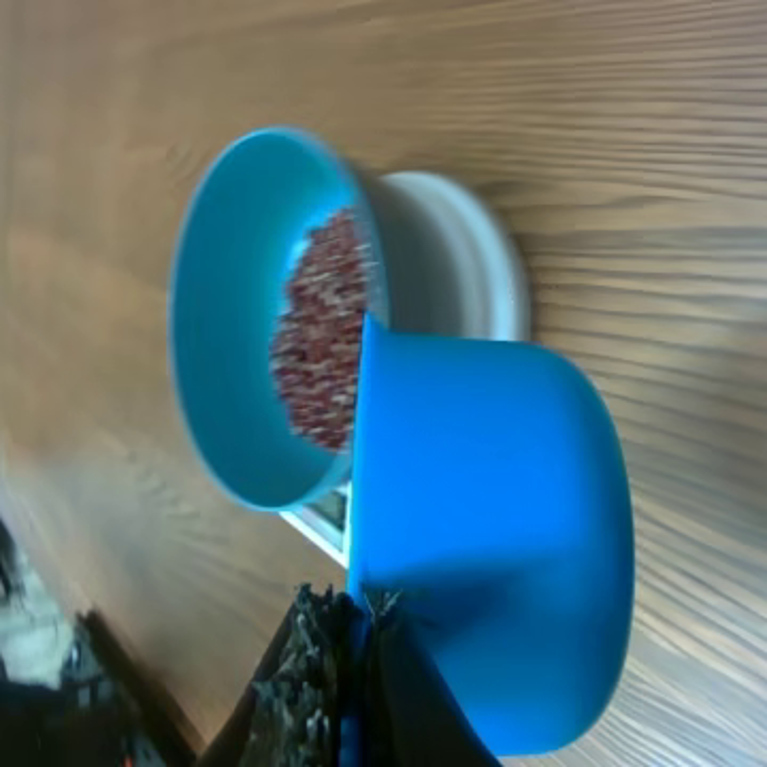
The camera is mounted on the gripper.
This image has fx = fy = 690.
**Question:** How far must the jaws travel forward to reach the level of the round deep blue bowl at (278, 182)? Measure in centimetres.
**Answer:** 28.0 cm

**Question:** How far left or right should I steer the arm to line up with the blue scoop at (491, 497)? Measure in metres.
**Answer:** right 0.020 m

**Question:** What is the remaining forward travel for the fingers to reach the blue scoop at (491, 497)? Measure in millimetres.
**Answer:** 22 mm

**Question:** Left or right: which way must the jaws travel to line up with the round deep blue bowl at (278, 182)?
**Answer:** left

